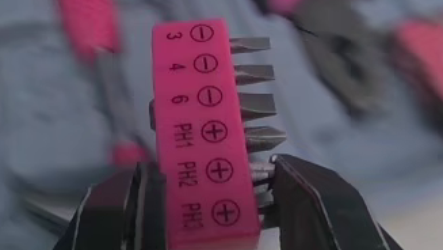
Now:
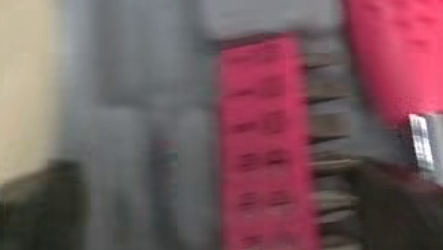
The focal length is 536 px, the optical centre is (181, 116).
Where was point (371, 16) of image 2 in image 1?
[69, 11]
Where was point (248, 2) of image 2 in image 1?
[7, 12]
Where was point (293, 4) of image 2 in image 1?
[30, 11]
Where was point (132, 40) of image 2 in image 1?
out of view
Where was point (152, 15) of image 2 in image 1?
out of view
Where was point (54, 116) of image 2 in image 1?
out of view
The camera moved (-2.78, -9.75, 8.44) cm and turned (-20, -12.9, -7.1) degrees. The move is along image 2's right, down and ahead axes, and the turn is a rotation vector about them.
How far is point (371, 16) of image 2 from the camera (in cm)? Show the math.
In image 1: (69, 11)
Lens distortion: small
With the camera's turn undone = (69, 11) rotated by (20, 12.9, 7.1) degrees = (213, -210)
Parallax in y = -210 - 16 = -226 px
Pixels from centre = -210 - 116 = -326 px
Depth = (focal length × move down - pixels from centre × move ahead) / parallax = (536 × (-9.75) - (-326) × 8.44) / (-226) = (-5226 - (-2751.44)) / (-226) = -2474.56 / (-226) = 10.9 cm
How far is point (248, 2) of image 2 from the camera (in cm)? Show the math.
In image 1: (7, 12)
Lens distortion: small
With the camera's turn undone = (7, 12) rotated by (20, 12.9, 7.1) degrees = (146, -212)
Parallax in y = -212 - 2 = -214 px
Pixels from centre = -212 - 116 = -328 px
Depth = (focal length × move down - pixels from centre × move ahead) / parallax = (536 × (-9.75) - (-328) × 8.44) / (-214) = (-5226 - (-2768.32)) / (-214) = -2457.68 / (-214) = 11.5 cm
